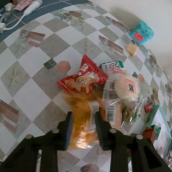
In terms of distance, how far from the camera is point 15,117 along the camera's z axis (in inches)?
5.14

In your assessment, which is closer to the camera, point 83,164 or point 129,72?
point 83,164

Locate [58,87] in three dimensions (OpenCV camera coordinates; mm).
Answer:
(-55, 3, 175)

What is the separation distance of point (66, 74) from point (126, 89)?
0.124 meters

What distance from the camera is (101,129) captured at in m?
0.082

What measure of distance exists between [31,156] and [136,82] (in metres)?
0.198

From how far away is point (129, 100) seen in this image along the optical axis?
15.3 cm

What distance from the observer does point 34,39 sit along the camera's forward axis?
18.3 cm

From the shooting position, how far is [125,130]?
0.195 m

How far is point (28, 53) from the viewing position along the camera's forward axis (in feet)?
0.561

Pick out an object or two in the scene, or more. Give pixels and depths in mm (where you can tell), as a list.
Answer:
- orange snack pack (82, 115)
- desk (28, 81): 158 mm

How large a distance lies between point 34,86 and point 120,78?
0.167 meters

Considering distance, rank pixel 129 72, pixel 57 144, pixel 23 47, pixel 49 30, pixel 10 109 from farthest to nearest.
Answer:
pixel 129 72, pixel 49 30, pixel 23 47, pixel 10 109, pixel 57 144

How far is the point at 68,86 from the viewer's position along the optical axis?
0.517 ft

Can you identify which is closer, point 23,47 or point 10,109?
point 10,109

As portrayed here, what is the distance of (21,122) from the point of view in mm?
132

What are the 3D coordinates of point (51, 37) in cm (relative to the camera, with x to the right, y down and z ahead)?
(-8.9, -13.0, 19.9)

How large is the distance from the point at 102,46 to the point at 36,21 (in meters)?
0.229
